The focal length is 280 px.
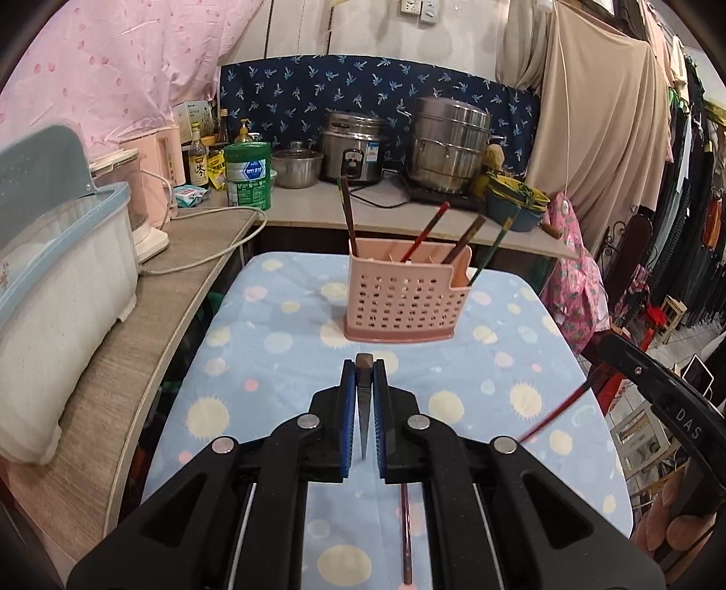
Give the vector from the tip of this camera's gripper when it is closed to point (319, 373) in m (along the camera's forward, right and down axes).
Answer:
(0.249, -0.062, 0.077)

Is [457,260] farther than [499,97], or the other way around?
[499,97]

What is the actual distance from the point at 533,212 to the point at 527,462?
95.0cm

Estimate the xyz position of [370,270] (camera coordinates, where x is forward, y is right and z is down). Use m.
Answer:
(0.361, 0.008, -0.031)

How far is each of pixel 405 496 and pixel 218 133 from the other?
1.353 metres

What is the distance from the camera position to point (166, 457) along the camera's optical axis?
23.7 centimetres

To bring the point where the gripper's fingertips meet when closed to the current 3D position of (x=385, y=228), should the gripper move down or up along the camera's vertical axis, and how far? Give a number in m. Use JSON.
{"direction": "up", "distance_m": 0.207}

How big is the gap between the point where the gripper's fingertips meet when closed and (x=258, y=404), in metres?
0.264

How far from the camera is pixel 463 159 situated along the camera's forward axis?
79.7 centimetres

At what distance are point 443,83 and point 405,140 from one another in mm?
330

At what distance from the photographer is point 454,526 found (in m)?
0.038

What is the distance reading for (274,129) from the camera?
105.2 cm

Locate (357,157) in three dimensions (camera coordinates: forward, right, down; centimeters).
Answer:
(87.3, -2.3, -46.8)

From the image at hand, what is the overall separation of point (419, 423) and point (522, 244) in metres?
0.871

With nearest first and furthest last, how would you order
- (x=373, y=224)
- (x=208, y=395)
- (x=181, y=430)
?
(x=181, y=430), (x=208, y=395), (x=373, y=224)

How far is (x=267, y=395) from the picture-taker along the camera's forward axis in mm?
341

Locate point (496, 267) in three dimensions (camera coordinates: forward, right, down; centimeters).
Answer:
(93.3, 48.0, -10.0)

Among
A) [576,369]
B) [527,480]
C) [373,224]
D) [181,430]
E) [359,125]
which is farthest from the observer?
[359,125]

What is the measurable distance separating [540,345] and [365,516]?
1.419 feet

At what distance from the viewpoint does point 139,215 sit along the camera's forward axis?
1.508ft

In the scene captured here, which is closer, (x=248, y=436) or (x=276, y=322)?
(x=248, y=436)

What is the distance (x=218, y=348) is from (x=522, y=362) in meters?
0.503

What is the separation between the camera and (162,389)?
0.458 m

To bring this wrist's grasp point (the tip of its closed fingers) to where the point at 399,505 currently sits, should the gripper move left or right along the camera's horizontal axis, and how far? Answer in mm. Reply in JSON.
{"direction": "right", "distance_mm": 40}

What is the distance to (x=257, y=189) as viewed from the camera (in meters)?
0.656

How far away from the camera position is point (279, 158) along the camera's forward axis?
817 mm

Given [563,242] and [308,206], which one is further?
[563,242]
